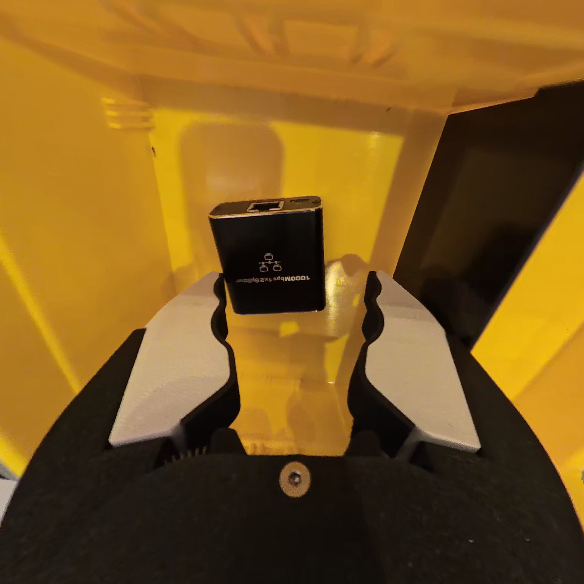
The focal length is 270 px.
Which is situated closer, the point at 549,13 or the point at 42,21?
the point at 549,13

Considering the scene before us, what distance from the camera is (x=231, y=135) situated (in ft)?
0.408

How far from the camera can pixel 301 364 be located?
20.5 cm

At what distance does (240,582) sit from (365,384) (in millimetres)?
45

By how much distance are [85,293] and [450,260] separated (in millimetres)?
138

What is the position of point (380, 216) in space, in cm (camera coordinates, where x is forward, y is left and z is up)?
(13.8, -4.6, 3.9)

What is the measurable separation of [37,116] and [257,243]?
79 millimetres

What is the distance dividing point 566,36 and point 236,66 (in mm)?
77

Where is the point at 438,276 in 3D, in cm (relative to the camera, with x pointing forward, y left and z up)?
(10.6, -5.8, 0.6)

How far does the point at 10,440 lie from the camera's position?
0.087m

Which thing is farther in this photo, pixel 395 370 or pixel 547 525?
pixel 395 370

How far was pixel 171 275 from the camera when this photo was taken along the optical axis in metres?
0.164

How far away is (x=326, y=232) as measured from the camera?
0.476 ft

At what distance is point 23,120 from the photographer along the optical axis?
0.075m

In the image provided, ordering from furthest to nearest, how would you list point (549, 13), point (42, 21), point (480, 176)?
point (480, 176), point (42, 21), point (549, 13)

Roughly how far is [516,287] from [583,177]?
0.203ft

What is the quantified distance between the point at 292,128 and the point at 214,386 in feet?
0.366

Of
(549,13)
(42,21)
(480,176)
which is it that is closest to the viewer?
(549,13)

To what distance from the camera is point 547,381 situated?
188 millimetres

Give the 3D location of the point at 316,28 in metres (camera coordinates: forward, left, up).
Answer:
(0.051, -0.005, 0.050)

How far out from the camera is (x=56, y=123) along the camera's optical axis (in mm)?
83

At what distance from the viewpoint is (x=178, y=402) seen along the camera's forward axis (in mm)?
67

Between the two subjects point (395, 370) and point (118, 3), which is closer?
point (118, 3)
